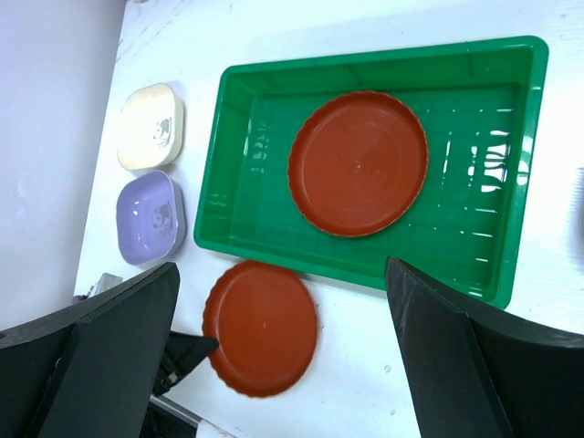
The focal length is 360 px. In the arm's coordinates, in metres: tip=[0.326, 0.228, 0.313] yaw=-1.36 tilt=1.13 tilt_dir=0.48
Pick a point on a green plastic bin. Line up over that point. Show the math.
Green plastic bin: pixel (473, 93)
Going straight down, the gripper lands at: (420, 280)
Error right in the picture ≈ 0.073 m
Error up in the picture ≈ 0.196 m
Picture right, in the arm's axes = (cos(yaw), sin(yaw)) = (cos(-1.36), sin(-1.36)) = (0.209, -0.978)
Picture up, in the arm's axes = (-sin(yaw), cos(yaw)) = (0.978, 0.209)
Move = error right × picture right + error up × picture up = 0.073 × (0.209, -0.978) + 0.196 × (0.978, 0.209) = (0.207, -0.030) m
New position = tip + move = (0.326, 0.228) + (0.207, -0.030) = (0.533, 0.198) m
Distance to move = √(0.207² + (-0.030)²) = 0.209 m
Lined up already (within 0.02 m)? 0.209 ≥ 0.02, so no
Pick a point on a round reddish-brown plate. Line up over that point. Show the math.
Round reddish-brown plate: pixel (358, 161)
Going straight down, the gripper lands at: (420, 280)
Error right in the picture ≈ -0.059 m
Error up in the picture ≈ 0.142 m
Picture right, in the arm's axes = (cos(yaw), sin(yaw)) = (cos(-1.36), sin(-1.36)) = (0.209, -0.978)
Picture up, in the arm's axes = (-sin(yaw), cos(yaw)) = (0.978, 0.209)
Move = error right × picture right + error up × picture up = -0.059 × (0.209, -0.978) + 0.142 × (0.978, 0.209) = (0.127, 0.087) m
New position = tip + move = (0.326, 0.228) + (0.127, 0.087) = (0.453, 0.315) m
Distance to move = √(0.127² + 0.087²) = 0.154 m
Lined up already (within 0.02 m)? 0.154 ≥ 0.02, so no
